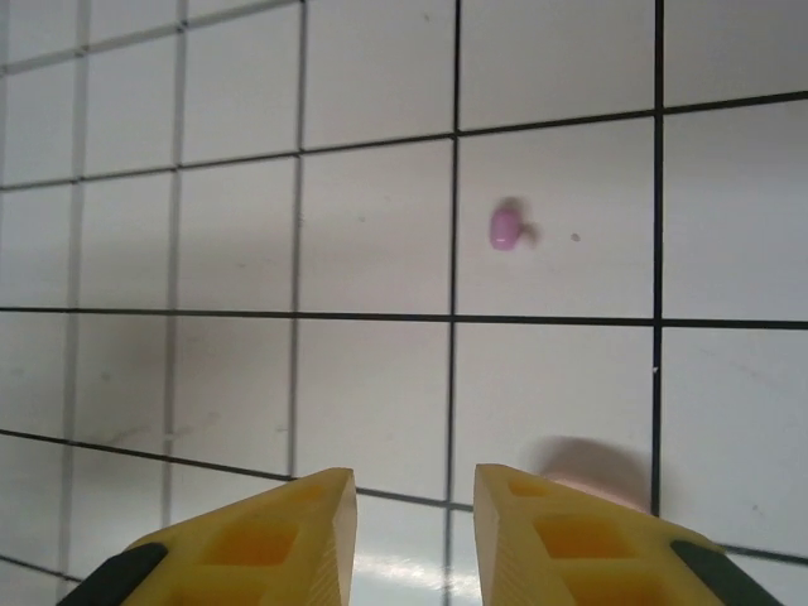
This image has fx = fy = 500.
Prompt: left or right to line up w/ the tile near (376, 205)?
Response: left

